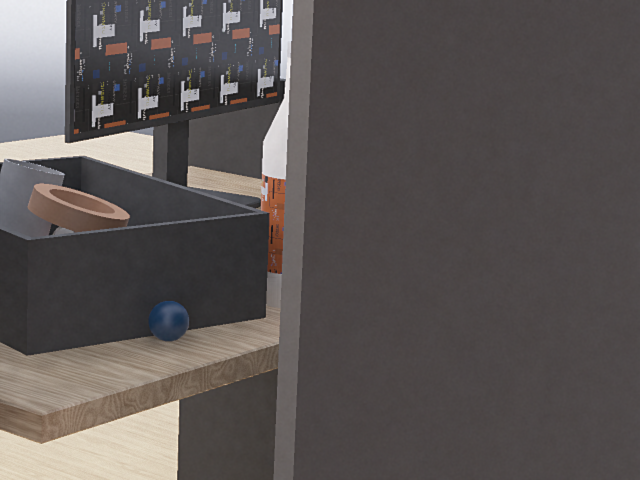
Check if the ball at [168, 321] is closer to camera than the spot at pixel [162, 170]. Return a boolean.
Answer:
true
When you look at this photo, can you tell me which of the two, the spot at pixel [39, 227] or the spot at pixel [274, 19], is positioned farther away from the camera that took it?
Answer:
the spot at pixel [274, 19]
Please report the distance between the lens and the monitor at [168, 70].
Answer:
239 centimetres
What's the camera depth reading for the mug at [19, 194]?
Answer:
198 centimetres
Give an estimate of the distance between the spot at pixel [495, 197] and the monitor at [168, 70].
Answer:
96 centimetres
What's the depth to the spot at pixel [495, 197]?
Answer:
153 centimetres
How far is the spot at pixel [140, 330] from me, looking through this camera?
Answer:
180 centimetres
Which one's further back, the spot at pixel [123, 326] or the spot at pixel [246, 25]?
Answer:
the spot at pixel [246, 25]
